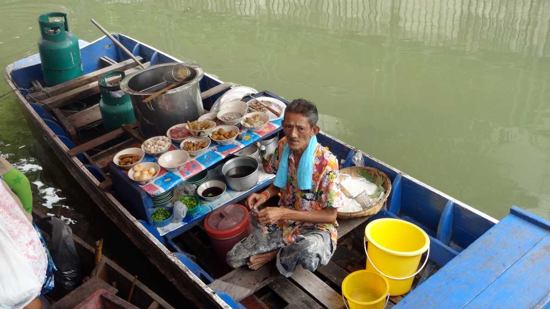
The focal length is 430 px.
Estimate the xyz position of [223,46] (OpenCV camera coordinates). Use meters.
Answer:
(-1.23, -2.62, 10.25)

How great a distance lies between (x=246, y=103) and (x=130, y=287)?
232 cm

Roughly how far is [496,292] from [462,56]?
283 inches

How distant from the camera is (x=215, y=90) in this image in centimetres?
559

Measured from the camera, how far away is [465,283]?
2730 millimetres

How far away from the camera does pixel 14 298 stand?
2.41 m

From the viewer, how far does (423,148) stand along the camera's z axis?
6434 millimetres

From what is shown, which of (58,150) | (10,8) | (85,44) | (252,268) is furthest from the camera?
(10,8)

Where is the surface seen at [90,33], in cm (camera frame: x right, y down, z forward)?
(-516, -339, 1187)

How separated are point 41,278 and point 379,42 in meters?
8.61

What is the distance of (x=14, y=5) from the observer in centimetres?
1379

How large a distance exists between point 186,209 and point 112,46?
4.74 metres

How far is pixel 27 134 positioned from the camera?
7445 millimetres

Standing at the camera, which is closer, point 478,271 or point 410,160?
point 478,271

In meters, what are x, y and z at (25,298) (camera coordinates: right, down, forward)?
(-1.45, 0.84, 2.47)

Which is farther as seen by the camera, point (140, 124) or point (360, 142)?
point (360, 142)

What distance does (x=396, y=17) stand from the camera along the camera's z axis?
34.0 feet

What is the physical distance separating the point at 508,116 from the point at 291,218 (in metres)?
5.42

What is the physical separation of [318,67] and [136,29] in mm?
5848

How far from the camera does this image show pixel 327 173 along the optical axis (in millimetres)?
3082

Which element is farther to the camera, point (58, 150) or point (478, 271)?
point (58, 150)

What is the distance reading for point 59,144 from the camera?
5.03 meters

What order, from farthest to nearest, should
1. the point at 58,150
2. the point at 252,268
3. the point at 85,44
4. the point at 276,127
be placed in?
the point at 85,44 > the point at 58,150 > the point at 276,127 > the point at 252,268
